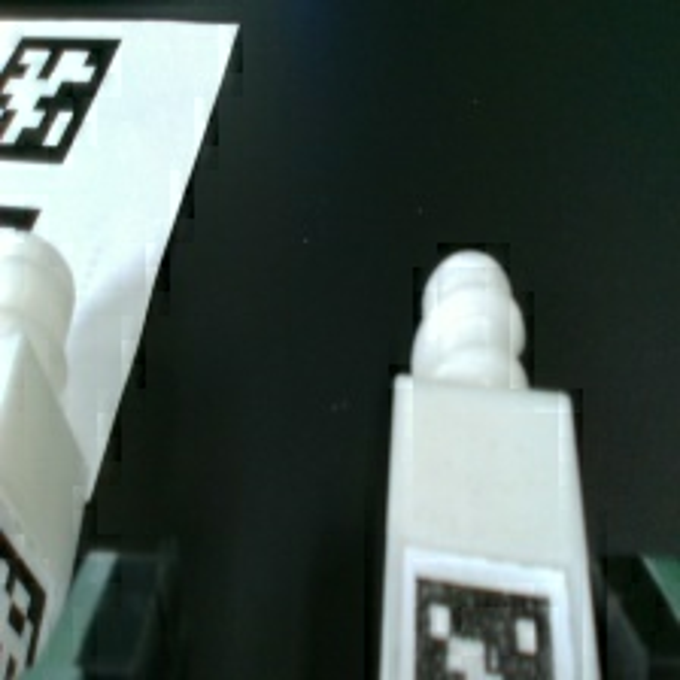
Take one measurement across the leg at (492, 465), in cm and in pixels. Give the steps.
Physical size ≈ 3.2 cm
Edge pixels: (393, 465), (578, 465)
Size in pixels = 578 − 393 = 185 px
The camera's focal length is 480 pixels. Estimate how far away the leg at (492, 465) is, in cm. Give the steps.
Distance from the camera = focal length × physical size ÷ size in pixels = 480 × 3.2 ÷ 185 = 8.3 cm
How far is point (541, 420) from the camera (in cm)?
8.8
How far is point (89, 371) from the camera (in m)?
0.138
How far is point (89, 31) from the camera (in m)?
0.215
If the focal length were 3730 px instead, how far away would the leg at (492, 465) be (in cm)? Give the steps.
Distance from the camera = focal length × physical size ÷ size in pixels = 3730 × 3.2 ÷ 185 = 64.5 cm
